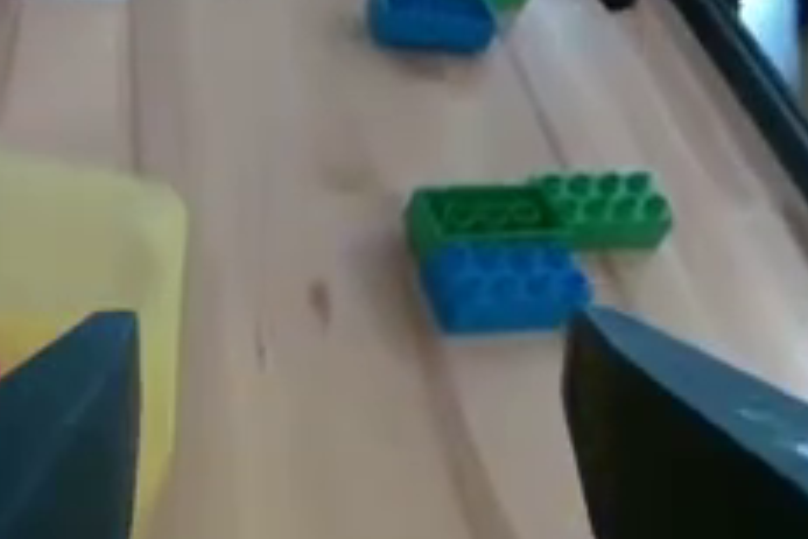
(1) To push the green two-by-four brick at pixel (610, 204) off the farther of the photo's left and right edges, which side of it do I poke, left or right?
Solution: right
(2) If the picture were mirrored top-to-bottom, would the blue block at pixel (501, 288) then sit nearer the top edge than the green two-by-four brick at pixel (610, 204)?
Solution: yes
